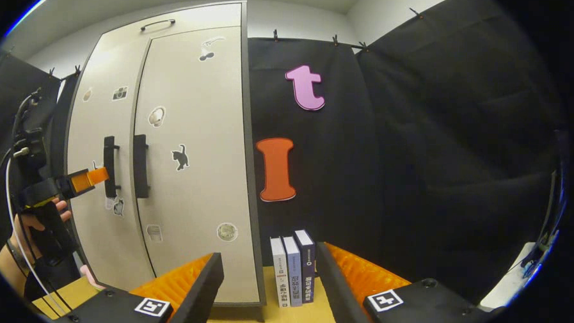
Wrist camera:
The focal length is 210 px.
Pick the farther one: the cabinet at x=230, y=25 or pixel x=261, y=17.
Pixel x=261, y=17 is deeper.

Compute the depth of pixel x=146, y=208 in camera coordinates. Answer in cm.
Somewhere near 33.3 cm.

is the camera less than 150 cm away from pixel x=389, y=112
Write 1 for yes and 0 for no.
1

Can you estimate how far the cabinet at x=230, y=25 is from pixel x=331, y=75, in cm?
That's roughly 75.0 cm.

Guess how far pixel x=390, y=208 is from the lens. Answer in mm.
Close to 923 mm.

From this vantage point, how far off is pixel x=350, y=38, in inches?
Roughly 64.5 in from the viewpoint.

